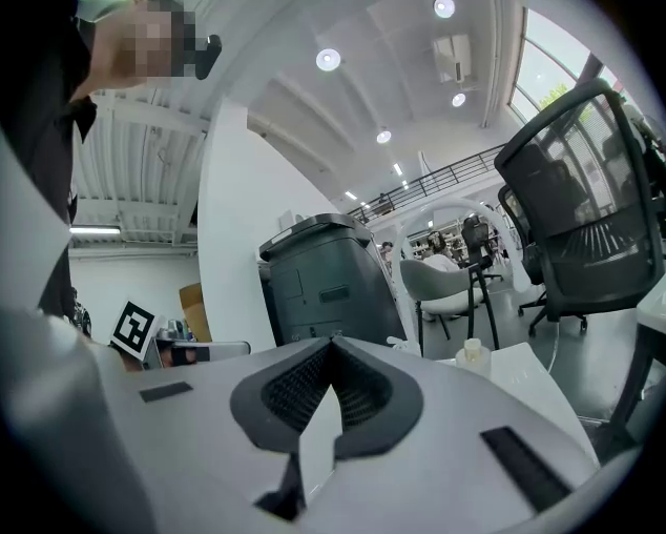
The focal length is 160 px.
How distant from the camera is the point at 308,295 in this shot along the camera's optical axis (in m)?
0.65

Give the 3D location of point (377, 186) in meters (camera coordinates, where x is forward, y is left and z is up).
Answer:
(5.504, -1.687, 3.031)

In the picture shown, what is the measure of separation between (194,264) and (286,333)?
3981mm

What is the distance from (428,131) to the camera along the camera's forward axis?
3.90m

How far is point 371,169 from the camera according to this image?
5181 millimetres

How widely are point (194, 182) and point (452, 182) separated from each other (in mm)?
6552

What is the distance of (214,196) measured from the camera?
62.8cm

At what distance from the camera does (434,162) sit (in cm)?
440.8

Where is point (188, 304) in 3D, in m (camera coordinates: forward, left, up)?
(1.234, 1.420, -0.376)

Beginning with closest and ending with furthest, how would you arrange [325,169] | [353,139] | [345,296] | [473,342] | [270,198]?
1. [473,342]
2. [345,296]
3. [270,198]
4. [353,139]
5. [325,169]

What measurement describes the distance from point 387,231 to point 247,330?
558.6cm

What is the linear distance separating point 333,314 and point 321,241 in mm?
292

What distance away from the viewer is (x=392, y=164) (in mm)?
4907

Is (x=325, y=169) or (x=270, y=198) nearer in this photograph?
(x=270, y=198)

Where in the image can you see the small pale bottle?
[472, 358]

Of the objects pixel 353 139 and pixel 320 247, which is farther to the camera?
pixel 353 139

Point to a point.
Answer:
(333,342)

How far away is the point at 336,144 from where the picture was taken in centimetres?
459.0

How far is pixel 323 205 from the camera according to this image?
10.644 ft
